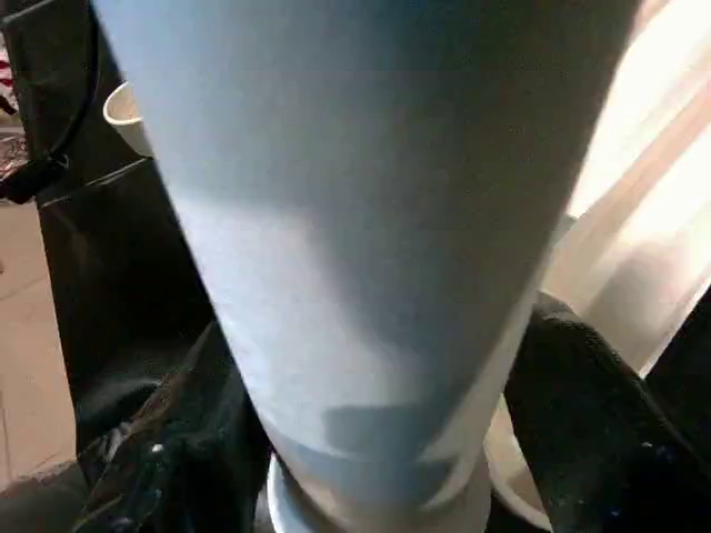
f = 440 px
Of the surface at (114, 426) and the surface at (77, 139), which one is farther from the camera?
the surface at (77, 139)
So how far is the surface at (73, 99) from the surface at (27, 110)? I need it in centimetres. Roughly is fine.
4 cm
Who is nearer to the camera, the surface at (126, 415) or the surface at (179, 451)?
the surface at (179, 451)
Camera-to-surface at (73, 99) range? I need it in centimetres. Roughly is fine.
38 cm
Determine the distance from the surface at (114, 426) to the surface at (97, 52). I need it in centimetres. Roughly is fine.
37 cm
